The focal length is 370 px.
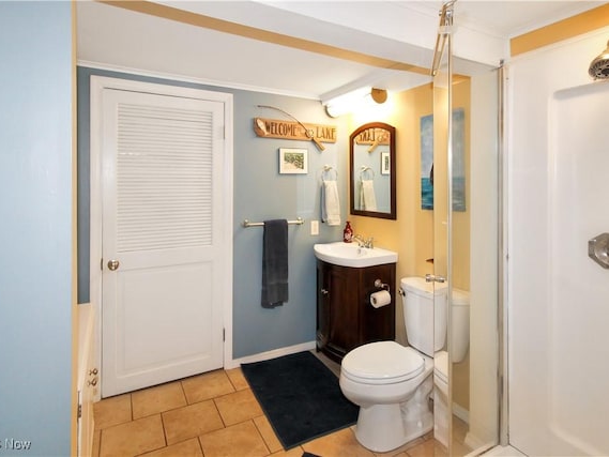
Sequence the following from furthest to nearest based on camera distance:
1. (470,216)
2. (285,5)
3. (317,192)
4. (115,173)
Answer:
(317,192)
(115,173)
(470,216)
(285,5)

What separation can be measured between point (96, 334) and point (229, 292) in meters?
0.92

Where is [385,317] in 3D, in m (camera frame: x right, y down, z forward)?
(0.62, 0.67, 2.76)

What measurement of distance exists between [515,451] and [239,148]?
2593mm

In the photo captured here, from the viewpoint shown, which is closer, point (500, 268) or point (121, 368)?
point (500, 268)

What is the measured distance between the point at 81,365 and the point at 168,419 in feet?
4.36

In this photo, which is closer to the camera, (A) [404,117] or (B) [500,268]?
(B) [500,268]

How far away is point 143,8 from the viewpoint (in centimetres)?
169

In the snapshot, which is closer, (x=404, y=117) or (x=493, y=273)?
(x=493, y=273)

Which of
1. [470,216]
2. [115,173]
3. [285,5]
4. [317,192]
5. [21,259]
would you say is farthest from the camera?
[317,192]

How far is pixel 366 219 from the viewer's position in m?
3.14

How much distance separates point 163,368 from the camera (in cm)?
271

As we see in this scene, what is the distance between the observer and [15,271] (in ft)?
2.91

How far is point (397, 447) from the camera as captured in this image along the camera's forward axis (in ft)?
6.61

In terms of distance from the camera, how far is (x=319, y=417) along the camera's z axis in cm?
228

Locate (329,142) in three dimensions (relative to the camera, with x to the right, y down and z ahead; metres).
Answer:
(0.22, -0.75, 3.21)

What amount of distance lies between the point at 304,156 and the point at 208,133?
31.9 inches

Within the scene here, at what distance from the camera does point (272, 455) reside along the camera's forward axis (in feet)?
6.47

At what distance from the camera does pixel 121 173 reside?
2.49m

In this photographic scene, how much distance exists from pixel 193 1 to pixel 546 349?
2121 mm

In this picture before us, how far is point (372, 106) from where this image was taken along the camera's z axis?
9.65 ft

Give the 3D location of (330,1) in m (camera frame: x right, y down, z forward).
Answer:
(0.10, -0.86, 1.38)

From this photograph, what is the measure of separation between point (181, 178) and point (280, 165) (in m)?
0.79
